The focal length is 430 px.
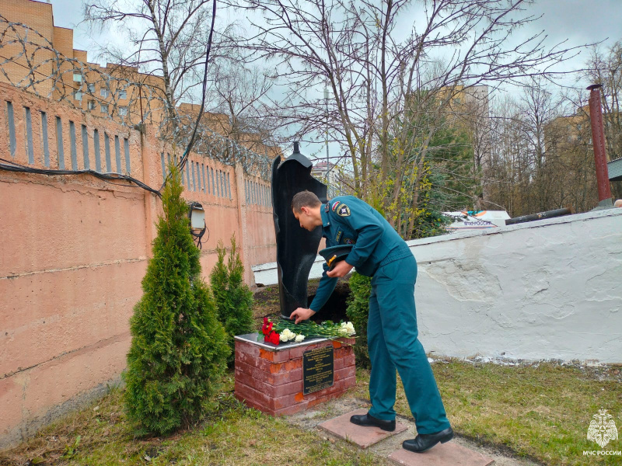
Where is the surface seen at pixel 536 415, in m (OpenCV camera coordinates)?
(1.75, 1.42, 3.34)

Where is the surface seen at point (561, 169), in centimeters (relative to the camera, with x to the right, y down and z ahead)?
(1132, -286, 1944)

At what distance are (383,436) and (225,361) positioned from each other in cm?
131

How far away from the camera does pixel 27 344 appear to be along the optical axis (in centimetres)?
304

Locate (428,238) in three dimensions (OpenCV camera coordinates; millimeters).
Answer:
(1536, 77, 5652)

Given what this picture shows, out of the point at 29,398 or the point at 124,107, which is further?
the point at 124,107

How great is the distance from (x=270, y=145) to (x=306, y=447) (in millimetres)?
7011

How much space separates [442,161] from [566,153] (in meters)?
11.8

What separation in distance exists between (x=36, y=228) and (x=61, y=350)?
3.20 feet

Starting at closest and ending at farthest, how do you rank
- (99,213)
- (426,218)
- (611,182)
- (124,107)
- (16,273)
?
(16,273) → (99,213) → (124,107) → (426,218) → (611,182)

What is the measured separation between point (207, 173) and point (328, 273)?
390 centimetres

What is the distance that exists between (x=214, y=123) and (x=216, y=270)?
13.4m

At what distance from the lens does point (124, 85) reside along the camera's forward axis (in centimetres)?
423

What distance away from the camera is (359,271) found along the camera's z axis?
294cm

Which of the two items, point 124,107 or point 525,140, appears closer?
point 124,107

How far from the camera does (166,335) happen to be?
2.98 metres

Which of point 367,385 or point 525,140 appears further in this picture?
point 525,140

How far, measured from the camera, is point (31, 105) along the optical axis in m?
3.24

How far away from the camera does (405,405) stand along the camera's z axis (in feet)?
11.8

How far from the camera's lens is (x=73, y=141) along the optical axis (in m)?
3.63

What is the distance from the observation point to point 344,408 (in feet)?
11.5

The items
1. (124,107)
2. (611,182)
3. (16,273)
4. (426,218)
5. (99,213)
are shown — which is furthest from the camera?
(611,182)

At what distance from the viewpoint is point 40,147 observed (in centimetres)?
327
